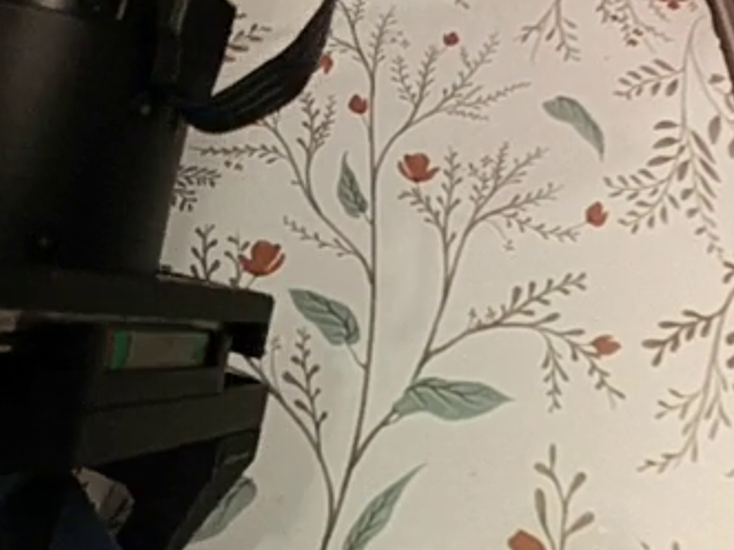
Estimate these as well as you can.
Q: how far away is the spot at pixel <433, 49> from the spot at pixel <380, 340>
[centimeters] Just the number.
A: 11
Q: How far apart, point to point, are the spot at pixel <491, 200> and the spot at pixel <673, 502> in centimeters? Just the number.
A: 10
Q: What is the distance between the camera and the spot at pixel <433, 49> in centimeters? Just the number.
A: 26
Q: What is the true 3D distance from the spot at pixel <293, 391> to the spot at pixel <539, 245> in centimeters? Just the number.
A: 8
